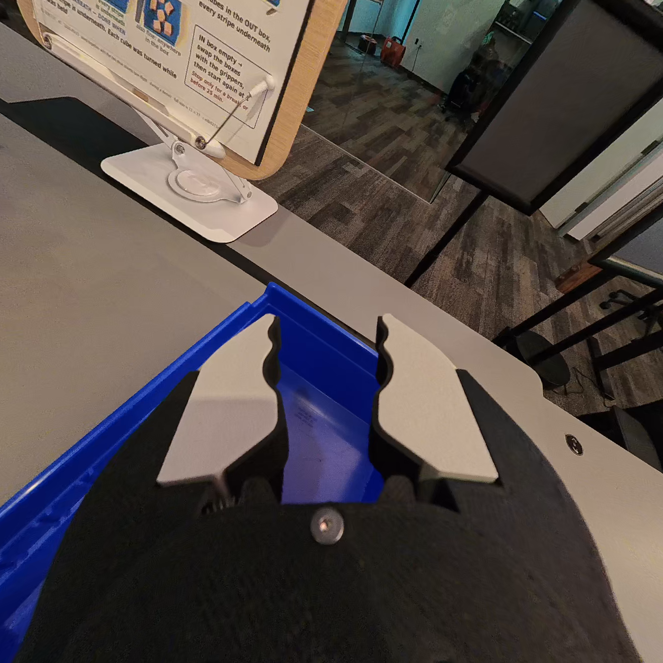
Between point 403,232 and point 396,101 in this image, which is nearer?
point 403,232

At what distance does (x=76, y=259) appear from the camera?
0.319 metres

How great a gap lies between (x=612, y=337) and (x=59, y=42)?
3269 millimetres

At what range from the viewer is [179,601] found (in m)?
0.042

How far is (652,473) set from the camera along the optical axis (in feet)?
1.661

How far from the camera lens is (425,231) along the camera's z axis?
7.170 feet

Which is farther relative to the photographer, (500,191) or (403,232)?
(403,232)

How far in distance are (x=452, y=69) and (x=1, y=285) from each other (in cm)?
678.7

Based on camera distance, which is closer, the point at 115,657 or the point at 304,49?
the point at 115,657

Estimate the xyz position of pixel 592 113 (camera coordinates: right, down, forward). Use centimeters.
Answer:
(48.5, -40.5, 51.8)

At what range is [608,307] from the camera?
2.547 metres

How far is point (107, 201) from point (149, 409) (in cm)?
34.6

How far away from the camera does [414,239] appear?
6.727ft

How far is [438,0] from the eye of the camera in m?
4.347

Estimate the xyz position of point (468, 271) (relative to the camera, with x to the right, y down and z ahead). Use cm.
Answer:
(101.2, -44.1, 206.1)

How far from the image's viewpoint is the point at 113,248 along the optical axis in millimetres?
343

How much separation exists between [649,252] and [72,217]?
882 mm
